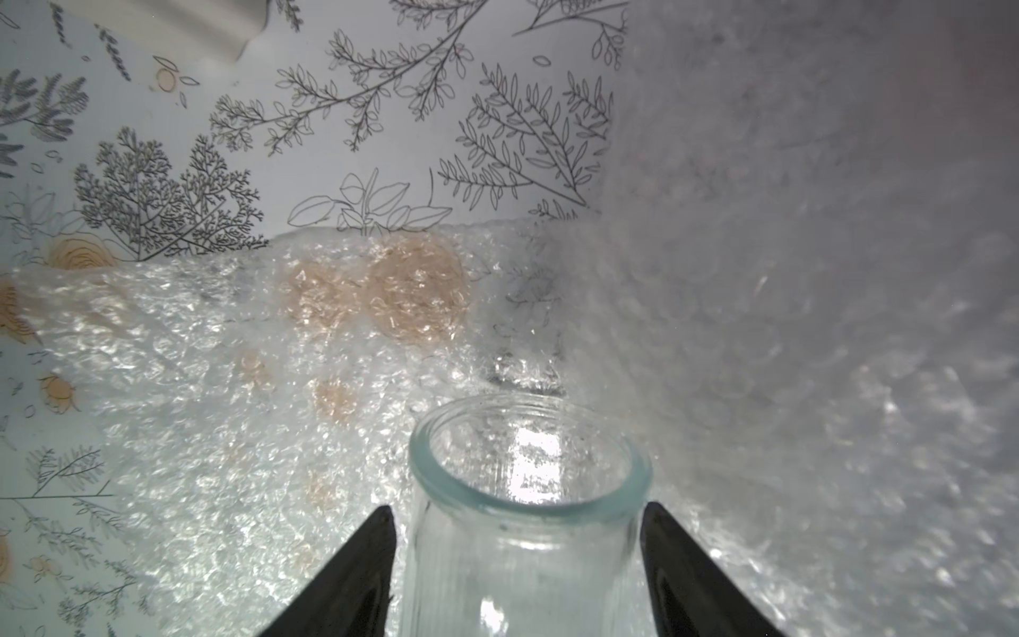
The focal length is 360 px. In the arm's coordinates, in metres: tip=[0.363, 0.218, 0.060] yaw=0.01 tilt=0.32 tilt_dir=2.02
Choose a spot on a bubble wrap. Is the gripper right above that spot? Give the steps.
Bubble wrap: pixel (791, 301)
Where the gripper would land: (532, 440)
Gap right in the picture ≈ 0.086 m
Gap up in the picture ≈ 0.052 m
Picture right, in the arm's axes = (cos(yaw), sin(yaw)) = (cos(0.01), sin(0.01)) = (1.000, 0.010)
Picture up, in the arm's axes = (-sin(yaw), cos(yaw)) = (-0.010, 1.000)
Move = gap right × picture right + gap up × picture up = 0.086 × (1.000, 0.010) + 0.052 × (-0.010, 1.000) = (0.085, 0.053) m
New position = tip + move = (0.363, 0.218) + (0.085, 0.053) = (0.448, 0.271) m
Distance to move = √(0.085² + 0.053²) = 0.100 m
Lined up (within 0.02 m)? 0.100 ≥ 0.02, so no
